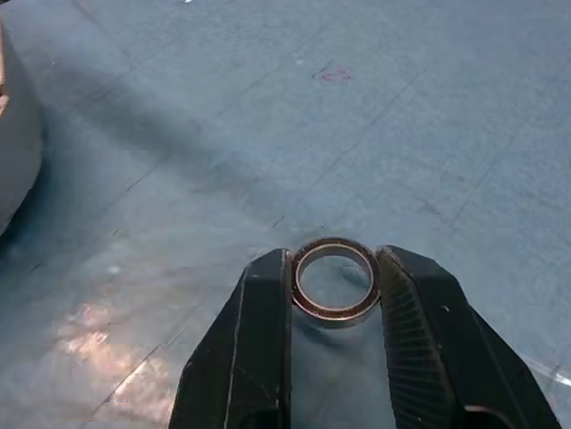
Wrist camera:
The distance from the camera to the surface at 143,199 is 13.1 cm.
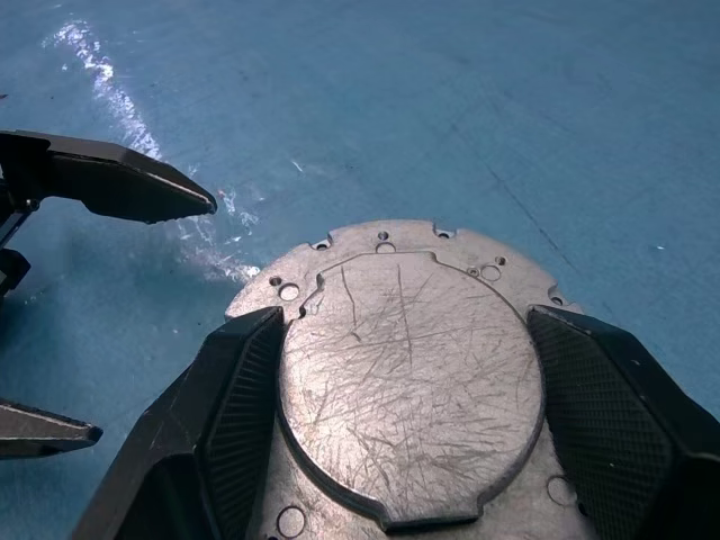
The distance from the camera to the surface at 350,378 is 9.1 cm.
